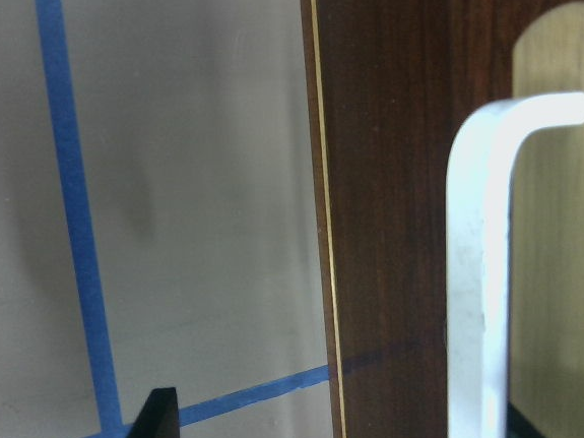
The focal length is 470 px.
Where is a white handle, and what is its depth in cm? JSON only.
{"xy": [490, 138], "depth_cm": 11.4}
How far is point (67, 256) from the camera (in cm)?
21.2
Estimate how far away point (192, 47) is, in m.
0.226
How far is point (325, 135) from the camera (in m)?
0.244
